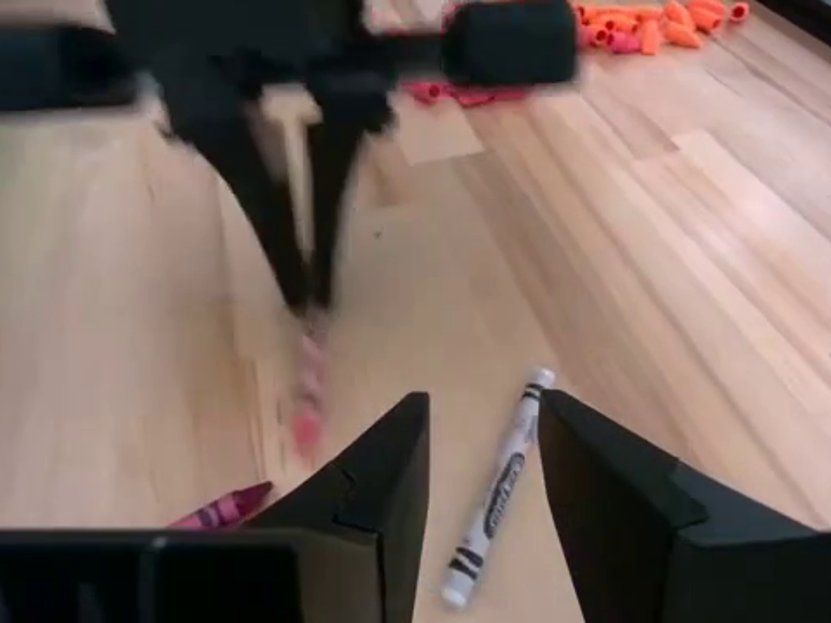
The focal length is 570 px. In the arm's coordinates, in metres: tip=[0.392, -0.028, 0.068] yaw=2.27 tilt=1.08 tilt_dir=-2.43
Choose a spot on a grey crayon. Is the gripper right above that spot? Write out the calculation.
Grey crayon: pixel (497, 494)
Where the gripper would land: (476, 544)
Gap right in the picture ≈ 0.008 m
Gap up in the picture ≈ 0.016 m
Picture right, in the arm's axes = (cos(yaw), sin(yaw)) = (cos(2.27), sin(2.27)) = (-0.644, 0.765)
Picture up, in the arm's axes = (-sin(yaw), cos(yaw)) = (-0.765, -0.644)
Move = gap right × picture right + gap up × picture up = 0.008 × (-0.644, 0.765) + 0.016 × (-0.765, -0.644) = (-0.017, -0.004) m
Goal = tip + move = (0.392, -0.028) + (-0.017, -0.004) = (0.375, -0.032) m
Distance to move = √((-0.017)² + (-0.004)²) = 0.017 m
Lined up (within 0.02 m)? 0.017 < 0.02, so yes
